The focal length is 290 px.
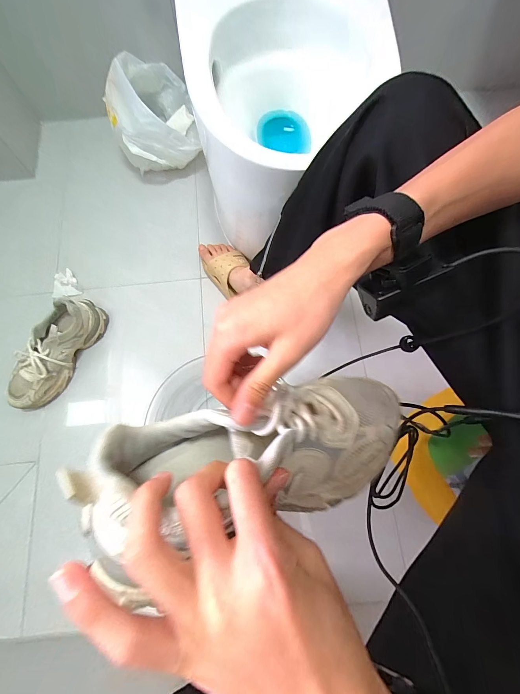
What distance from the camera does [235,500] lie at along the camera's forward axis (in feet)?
0.49

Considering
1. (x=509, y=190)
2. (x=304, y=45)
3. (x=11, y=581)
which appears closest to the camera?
(x=509, y=190)

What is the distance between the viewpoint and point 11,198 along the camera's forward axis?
937 millimetres

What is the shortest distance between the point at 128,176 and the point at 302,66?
61.6cm

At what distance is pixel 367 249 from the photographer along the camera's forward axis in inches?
8.09

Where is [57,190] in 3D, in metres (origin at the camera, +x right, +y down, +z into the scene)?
(-0.693, -0.536, 1.001)

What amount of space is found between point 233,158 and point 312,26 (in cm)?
37.4

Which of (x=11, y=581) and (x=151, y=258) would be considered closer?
(x=11, y=581)

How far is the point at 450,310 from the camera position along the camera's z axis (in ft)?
1.16

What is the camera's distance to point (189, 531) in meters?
0.14

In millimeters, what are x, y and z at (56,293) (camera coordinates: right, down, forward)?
(-572, -150, 822)

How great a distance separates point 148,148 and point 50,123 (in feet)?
1.65

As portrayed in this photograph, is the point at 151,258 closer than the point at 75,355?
No

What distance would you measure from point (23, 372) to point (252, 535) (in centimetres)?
78.2

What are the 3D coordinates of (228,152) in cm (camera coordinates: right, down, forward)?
(-5.0, -30.4, 45.8)

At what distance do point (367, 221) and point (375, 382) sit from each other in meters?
0.16

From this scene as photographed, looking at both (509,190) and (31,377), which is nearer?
(509,190)

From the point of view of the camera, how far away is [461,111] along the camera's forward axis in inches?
11.64

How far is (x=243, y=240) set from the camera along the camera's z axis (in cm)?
74.8

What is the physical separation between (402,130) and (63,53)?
1107 millimetres

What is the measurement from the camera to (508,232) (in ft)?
1.00

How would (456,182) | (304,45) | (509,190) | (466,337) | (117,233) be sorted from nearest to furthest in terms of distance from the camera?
(456,182) → (509,190) → (466,337) → (304,45) → (117,233)

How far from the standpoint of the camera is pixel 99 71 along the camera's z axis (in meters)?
0.90
